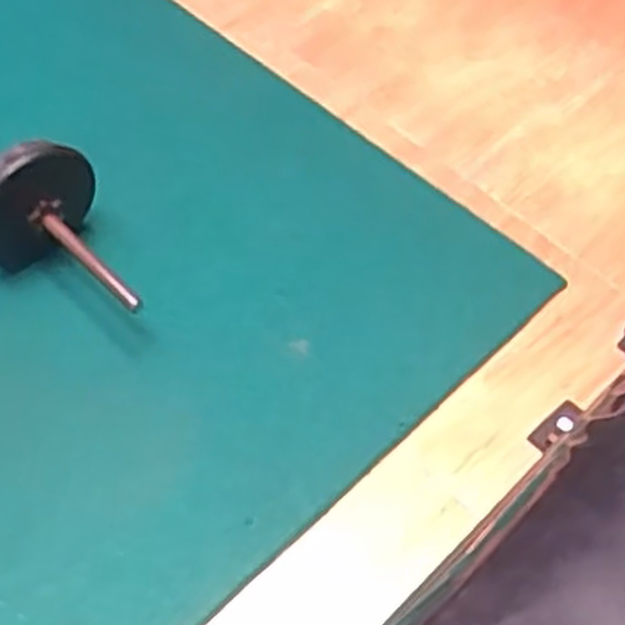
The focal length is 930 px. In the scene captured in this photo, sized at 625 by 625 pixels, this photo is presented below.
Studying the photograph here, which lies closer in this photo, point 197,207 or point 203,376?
point 203,376

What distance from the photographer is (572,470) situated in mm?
699

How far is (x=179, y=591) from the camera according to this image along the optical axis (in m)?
1.20

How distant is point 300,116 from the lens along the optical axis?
5.703 feet

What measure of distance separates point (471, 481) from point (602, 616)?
754 mm

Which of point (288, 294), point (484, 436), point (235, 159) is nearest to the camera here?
point (484, 436)

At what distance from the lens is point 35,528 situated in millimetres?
1249

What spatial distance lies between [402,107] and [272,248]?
402 mm

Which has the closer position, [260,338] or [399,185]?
[260,338]

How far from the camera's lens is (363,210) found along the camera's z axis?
1633 millimetres

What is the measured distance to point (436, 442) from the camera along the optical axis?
4.652 ft

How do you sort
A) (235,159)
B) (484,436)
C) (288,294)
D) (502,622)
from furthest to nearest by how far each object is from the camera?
(235,159), (288,294), (484,436), (502,622)

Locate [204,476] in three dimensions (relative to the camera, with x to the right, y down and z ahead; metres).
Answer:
(-0.155, 0.235, 1.310)

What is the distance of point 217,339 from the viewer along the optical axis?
1.45m

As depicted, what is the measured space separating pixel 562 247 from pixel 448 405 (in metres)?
0.35

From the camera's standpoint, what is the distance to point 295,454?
1331mm

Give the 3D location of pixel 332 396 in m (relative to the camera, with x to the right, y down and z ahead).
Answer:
(0.029, 0.129, 1.398)

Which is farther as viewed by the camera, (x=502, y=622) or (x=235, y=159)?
(x=235, y=159)

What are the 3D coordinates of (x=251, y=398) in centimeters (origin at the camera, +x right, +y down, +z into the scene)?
(-9.3, 13.1, 139.4)

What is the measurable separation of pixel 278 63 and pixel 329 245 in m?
0.42

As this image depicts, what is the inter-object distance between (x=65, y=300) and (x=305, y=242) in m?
0.42

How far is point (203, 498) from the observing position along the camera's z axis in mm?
1294

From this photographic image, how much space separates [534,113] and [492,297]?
410mm
